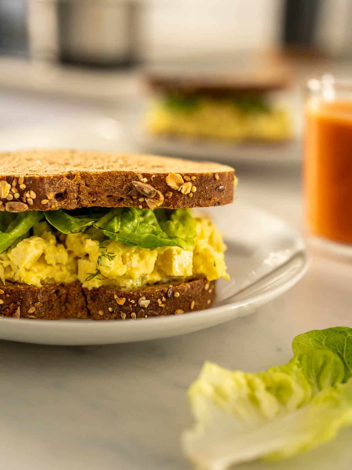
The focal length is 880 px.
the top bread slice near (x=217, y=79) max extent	121 mm.
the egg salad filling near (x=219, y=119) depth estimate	722 mm.
